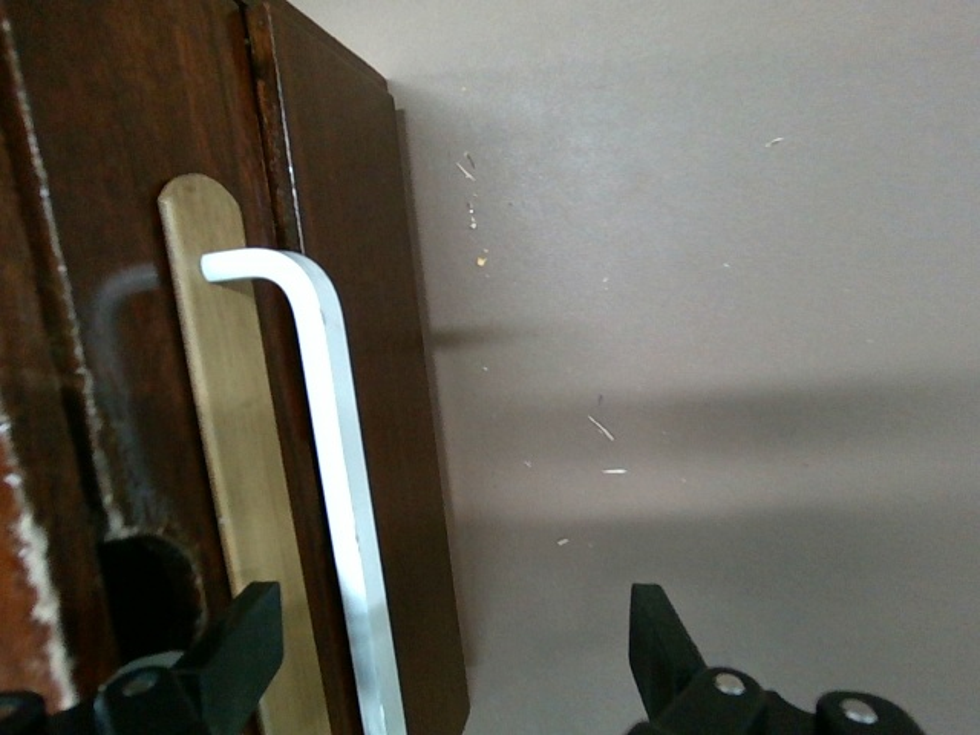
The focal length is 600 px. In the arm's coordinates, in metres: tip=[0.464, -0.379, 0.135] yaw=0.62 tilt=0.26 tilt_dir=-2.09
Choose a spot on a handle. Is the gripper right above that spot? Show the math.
Handle: pixel (311, 294)
Where the gripper would land: (541, 441)
Offset right in the image ~ -0.035 m
Offset up in the image ~ 0.084 m
Image right, in the arm's axes = (cos(yaw), sin(yaw)) = (cos(0.62), sin(0.62)) = (0.814, 0.581)
Image up, in the arm's axes = (-sin(yaw), cos(yaw)) = (-0.581, 0.814)
Move = offset right * image right + offset up * image up = -0.035 * (0.814, 0.581) + 0.084 * (-0.581, 0.814) = (-0.077, 0.048) m
Target = tip + move = (0.464, -0.379) + (-0.077, 0.048) = (0.387, -0.331) m
Distance to move = sqrt((-0.077)**2 + 0.048**2) = 0.091 m
Lined up (within 0.02 m)? 0.091 >= 0.02, so no
